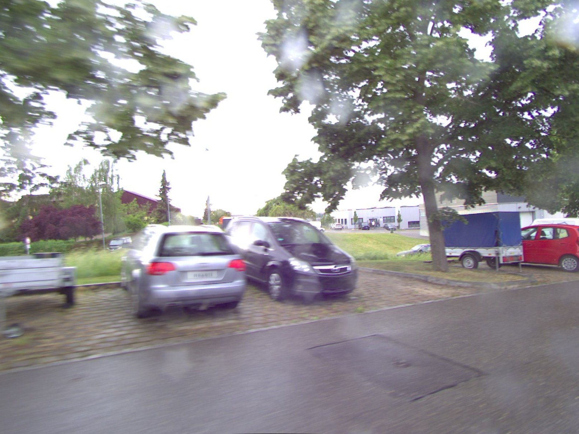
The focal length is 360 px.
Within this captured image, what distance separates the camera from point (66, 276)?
542cm

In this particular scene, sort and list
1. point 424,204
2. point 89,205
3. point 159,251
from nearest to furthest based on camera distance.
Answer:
point 159,251
point 424,204
point 89,205

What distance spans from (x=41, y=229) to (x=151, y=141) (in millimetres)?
40399

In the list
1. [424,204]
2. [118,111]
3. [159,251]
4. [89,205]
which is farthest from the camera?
[89,205]

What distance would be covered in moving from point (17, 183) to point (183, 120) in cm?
4452

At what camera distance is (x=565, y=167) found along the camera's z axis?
1082 cm

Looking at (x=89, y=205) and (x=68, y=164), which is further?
(x=68, y=164)

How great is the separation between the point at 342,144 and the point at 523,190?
211 inches

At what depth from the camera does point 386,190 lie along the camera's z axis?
1171cm

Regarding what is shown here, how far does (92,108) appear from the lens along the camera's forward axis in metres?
4.16

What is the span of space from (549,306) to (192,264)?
6223 mm

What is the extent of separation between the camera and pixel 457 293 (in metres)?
7.41

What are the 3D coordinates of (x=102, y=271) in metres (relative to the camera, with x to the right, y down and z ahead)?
(-5.37, 1.51, 10.03)

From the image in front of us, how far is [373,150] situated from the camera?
32.6ft

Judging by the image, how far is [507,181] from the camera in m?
10.5

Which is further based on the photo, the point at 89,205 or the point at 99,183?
the point at 99,183

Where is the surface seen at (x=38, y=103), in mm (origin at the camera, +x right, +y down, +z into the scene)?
(-3144, -1368, 4379)

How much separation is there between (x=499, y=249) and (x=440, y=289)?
184 inches

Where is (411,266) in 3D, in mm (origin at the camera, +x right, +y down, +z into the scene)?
(3776, 1480, 11148)

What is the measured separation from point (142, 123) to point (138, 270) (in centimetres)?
202

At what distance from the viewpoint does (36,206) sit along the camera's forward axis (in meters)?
39.8

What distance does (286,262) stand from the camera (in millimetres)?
6617

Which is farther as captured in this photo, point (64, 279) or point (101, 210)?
point (101, 210)
